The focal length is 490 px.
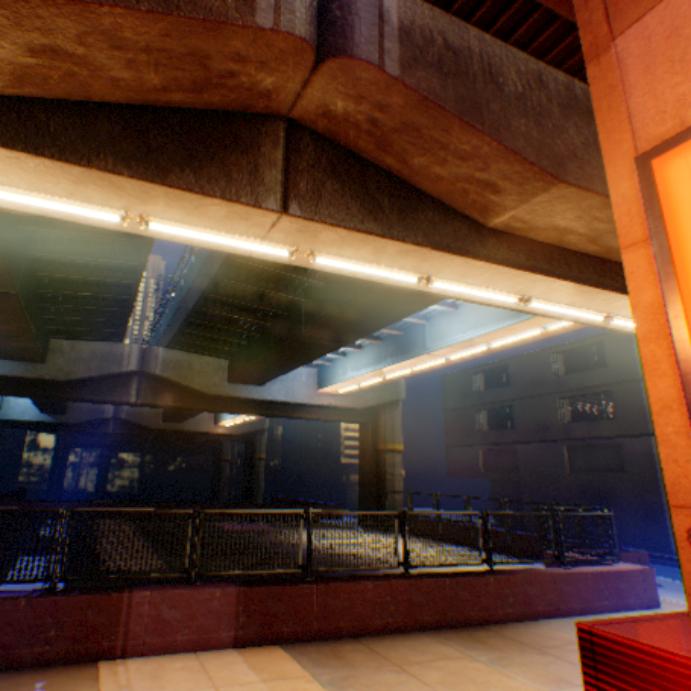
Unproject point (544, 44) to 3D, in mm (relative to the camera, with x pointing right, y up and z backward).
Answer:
(3051, 4705, -7633)

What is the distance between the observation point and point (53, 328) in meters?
21.2

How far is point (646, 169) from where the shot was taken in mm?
2959

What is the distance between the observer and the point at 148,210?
6.19m

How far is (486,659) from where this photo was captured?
8934 mm

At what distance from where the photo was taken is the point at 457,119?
6.24 m

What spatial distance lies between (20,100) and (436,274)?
6.42m

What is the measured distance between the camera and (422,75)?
612cm

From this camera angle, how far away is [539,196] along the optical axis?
23.8ft

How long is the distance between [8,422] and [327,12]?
50.2 meters

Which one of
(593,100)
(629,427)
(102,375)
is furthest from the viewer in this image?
(629,427)

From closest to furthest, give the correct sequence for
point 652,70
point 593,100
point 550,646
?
point 652,70
point 593,100
point 550,646

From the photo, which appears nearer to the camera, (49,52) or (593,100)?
(593,100)

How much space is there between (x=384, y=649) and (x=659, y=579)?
1316 cm

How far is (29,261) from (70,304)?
15.4ft

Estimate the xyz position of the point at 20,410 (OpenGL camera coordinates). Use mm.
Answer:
(-30344, -5998, -42696)

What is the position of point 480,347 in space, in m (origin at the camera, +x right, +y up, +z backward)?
(4.92, 0.03, -18.85)

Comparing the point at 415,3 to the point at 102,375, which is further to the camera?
the point at 102,375

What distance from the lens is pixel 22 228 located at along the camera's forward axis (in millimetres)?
11977

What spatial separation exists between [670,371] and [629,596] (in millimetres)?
13006

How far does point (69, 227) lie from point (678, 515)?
14240 mm

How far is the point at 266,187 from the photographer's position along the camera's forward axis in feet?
20.8

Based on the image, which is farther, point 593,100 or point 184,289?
point 184,289
